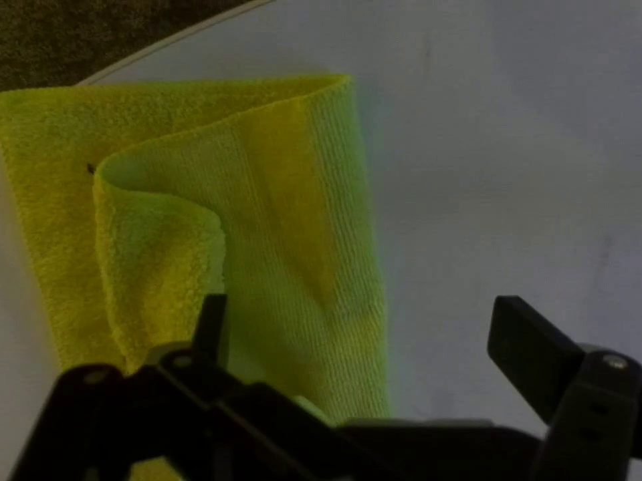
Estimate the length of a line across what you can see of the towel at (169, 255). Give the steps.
Physical span ≈ 15.9 cm
Edge pixels: (32, 264), (373, 244)
Span in pixels = √((373 − 32)² + (264 − 244)²) = 342 px
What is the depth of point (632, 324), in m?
0.20
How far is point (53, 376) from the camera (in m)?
0.26
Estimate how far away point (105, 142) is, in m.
0.20
